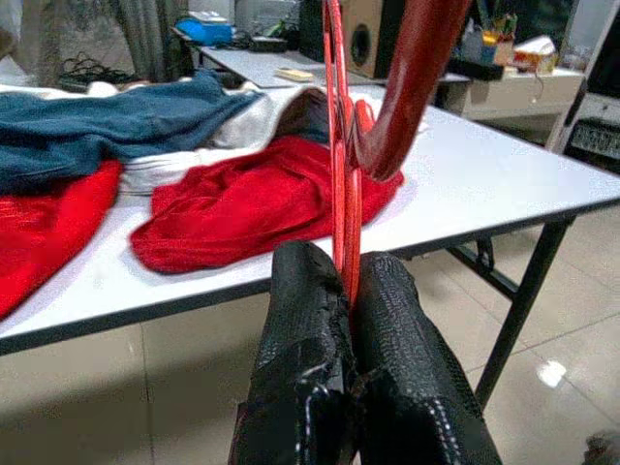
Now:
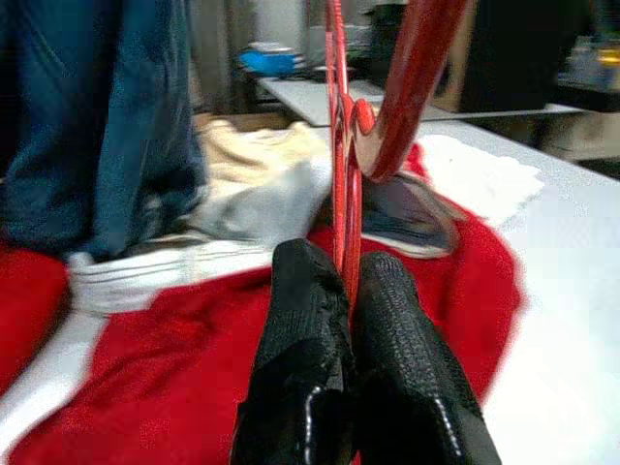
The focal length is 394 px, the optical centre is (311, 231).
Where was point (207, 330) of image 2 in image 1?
[221, 188]
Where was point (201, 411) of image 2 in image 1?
[231, 213]
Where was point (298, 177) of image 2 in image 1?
[268, 104]
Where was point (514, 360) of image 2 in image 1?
[397, 204]
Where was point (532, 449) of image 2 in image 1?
[399, 231]
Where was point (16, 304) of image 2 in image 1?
[97, 178]
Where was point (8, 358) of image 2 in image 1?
[100, 207]
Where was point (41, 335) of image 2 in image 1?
[110, 201]
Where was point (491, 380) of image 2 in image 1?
[381, 205]
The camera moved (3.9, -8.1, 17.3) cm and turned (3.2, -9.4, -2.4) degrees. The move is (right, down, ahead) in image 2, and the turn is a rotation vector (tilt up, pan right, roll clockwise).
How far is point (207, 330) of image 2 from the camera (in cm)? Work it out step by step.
In image 1: (221, 188)
Lens distortion: small
With the camera's turn undone = (221, 188) rotated by (-3.2, 9.4, 2.4) degrees = (289, 209)
Parallax in y = 209 - 330 = -121 px
Pixels from centre = 209 - 231 = -22 px
Depth = (focal length * move down - pixels from centre * move ahead) / parallax = (394 * (-8.1) - (-22) * 17.3) / (-121) = (-3191.4 - (-380.6)) / (-121) = -2810.8 / (-121) = 23.2 cm
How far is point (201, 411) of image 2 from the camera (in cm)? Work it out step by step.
In image 1: (231, 213)
Lens distortion: small
With the camera's turn undone = (231, 213) rotated by (-3.2, 9.4, 2.4) degrees = (297, 233)
Parallax in y = 233 - 411 = -178 px
Pixels from centre = 233 - 231 = 2 px
Depth = (focal length * move down - pixels from centre * move ahead) / parallax = (394 * (-8.1) - 2 * 17.3) / (-178) = (-3191.4 - 34.6) / (-178) = -3226 / (-178) = 18.1 cm
